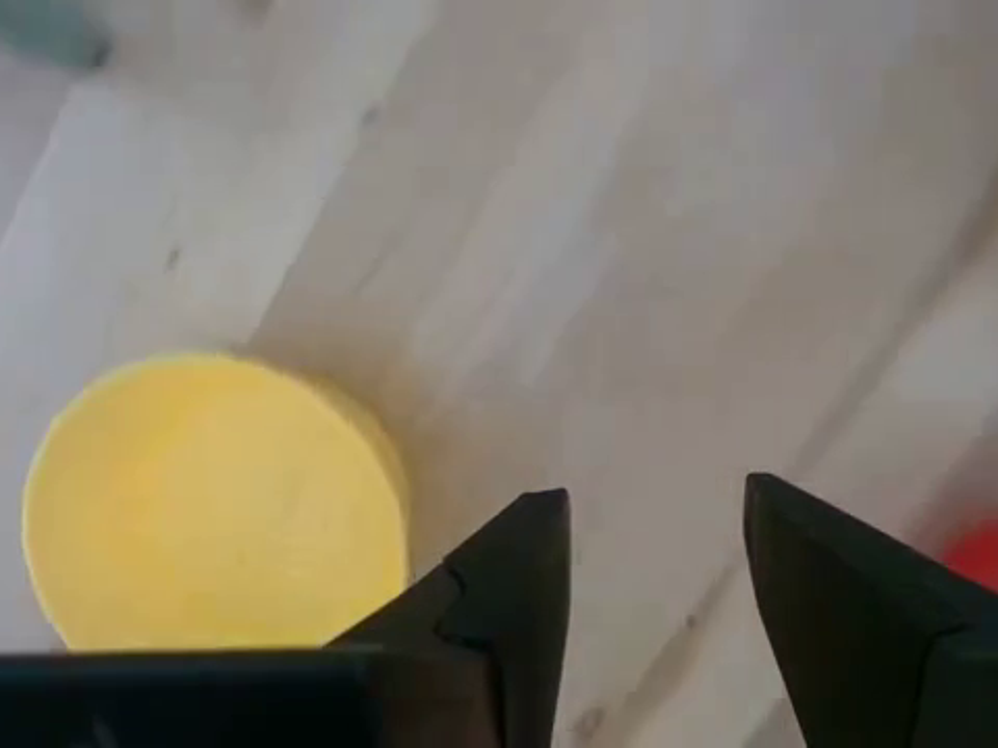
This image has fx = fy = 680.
Depth-wise, along the approach, the yellow bowl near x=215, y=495 lies in front of the fingers by five inches.
For the fingers to line up with the yellow bowl, the hand should shift six inches to the left.
